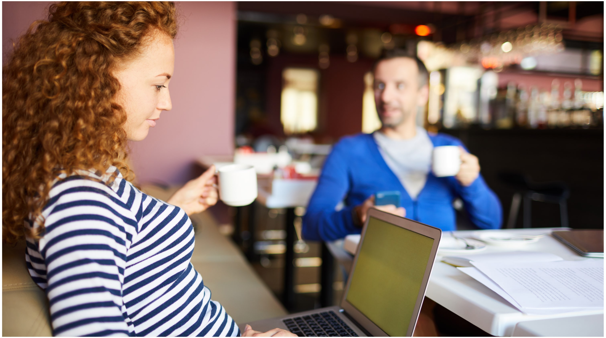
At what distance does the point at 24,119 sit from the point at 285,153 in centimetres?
337

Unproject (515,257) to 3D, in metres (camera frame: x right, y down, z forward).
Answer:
(0.48, 0.20, 0.98)

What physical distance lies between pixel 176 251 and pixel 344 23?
5967mm

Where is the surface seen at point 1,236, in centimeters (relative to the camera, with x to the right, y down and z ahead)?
(-52, 12, 75)

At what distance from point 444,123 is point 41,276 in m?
5.63

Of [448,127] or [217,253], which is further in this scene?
[448,127]

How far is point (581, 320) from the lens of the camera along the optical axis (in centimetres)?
71

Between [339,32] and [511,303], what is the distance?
7.86 m

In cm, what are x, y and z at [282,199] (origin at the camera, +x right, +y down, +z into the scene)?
(-10, 15, 212)

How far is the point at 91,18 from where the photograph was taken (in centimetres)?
75

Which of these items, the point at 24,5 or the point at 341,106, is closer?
the point at 24,5

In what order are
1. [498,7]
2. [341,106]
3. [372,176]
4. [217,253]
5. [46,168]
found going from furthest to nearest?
[341,106], [498,7], [217,253], [372,176], [46,168]

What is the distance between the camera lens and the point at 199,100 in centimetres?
431

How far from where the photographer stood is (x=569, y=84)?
6.71m

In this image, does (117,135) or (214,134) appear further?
(214,134)

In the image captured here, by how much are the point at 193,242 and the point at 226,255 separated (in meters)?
1.34

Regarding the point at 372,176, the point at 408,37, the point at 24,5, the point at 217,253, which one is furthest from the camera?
the point at 408,37

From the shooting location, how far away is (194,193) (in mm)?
1185

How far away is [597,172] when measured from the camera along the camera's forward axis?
3770 millimetres

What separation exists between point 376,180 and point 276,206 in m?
0.61

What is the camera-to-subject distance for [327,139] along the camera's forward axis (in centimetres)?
1054

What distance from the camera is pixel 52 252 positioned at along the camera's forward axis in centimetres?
62

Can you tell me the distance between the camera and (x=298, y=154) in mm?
7355
